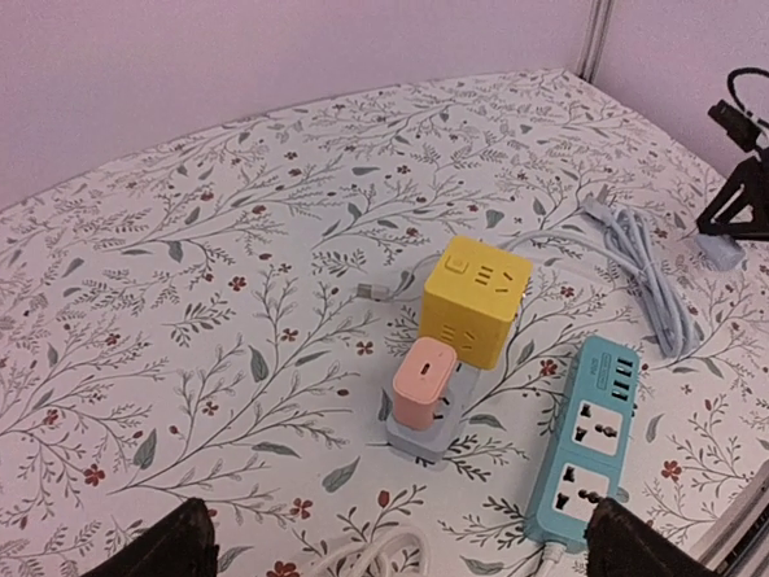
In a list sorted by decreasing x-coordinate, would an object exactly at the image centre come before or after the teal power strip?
after
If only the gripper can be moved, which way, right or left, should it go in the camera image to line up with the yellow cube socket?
right
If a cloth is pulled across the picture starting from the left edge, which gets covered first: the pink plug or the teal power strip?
the pink plug
